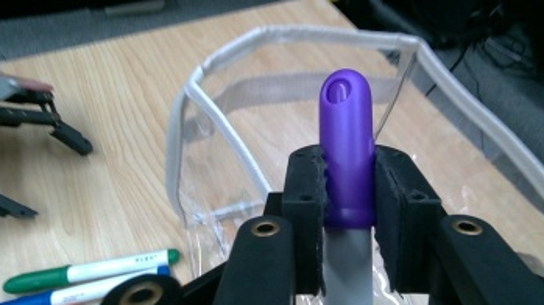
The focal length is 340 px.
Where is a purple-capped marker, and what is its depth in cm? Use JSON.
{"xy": [345, 97], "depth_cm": 11.5}
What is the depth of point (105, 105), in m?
0.41
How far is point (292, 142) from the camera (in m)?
0.42
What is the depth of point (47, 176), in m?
0.35
